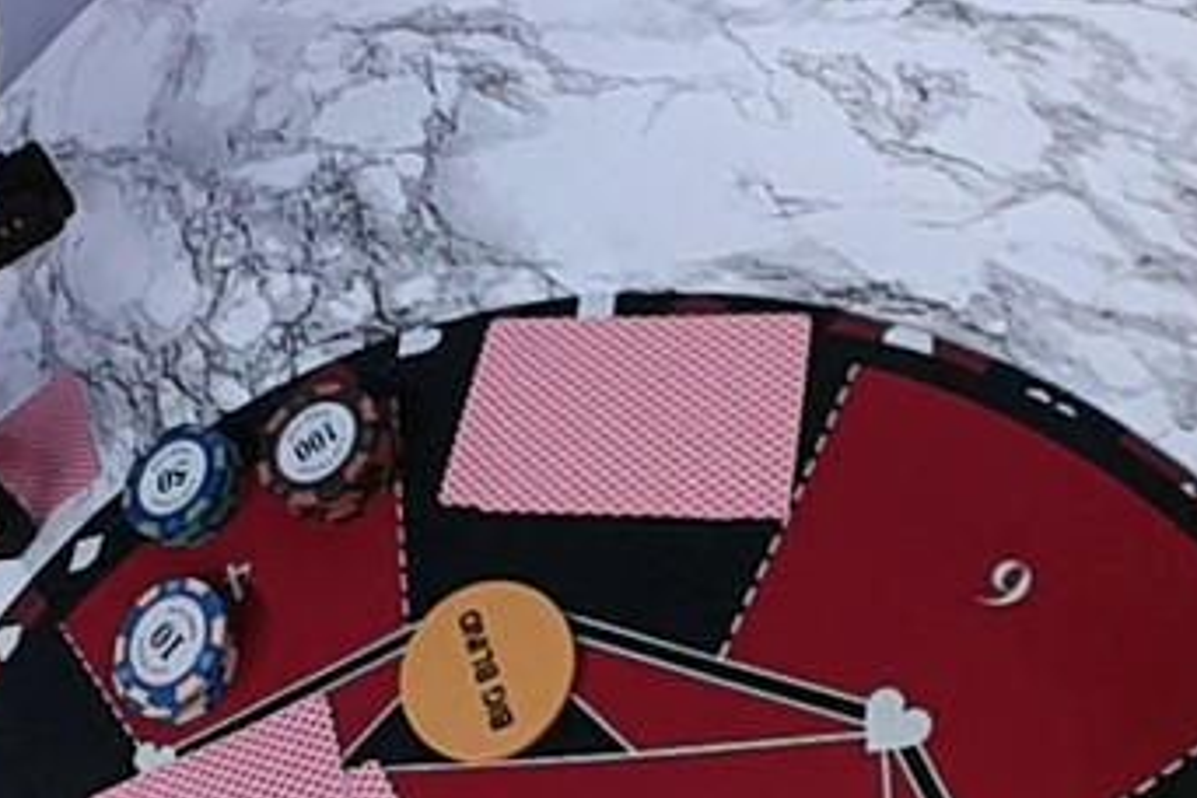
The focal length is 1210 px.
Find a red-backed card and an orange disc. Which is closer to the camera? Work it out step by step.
Red-backed card: pixel (40, 449), depth: about 42.0 cm
Orange disc: pixel (491, 659), depth: about 31.0 cm
Depths: 31.0 < 42.0
Answer: orange disc
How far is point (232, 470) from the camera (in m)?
0.36
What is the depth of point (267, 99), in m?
0.48
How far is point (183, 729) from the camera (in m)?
0.34
